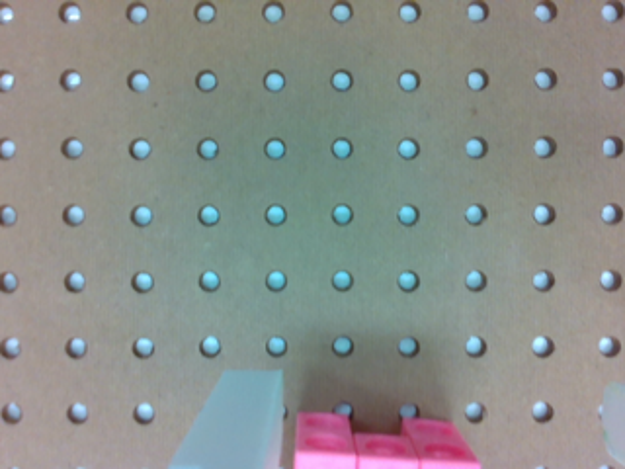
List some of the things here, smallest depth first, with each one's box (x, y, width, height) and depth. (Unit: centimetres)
1. pink plastic block: [295, 412, 60, 57]; 19.0 cm
2. pink plastic block: [402, 418, 78, 51]; 19.2 cm

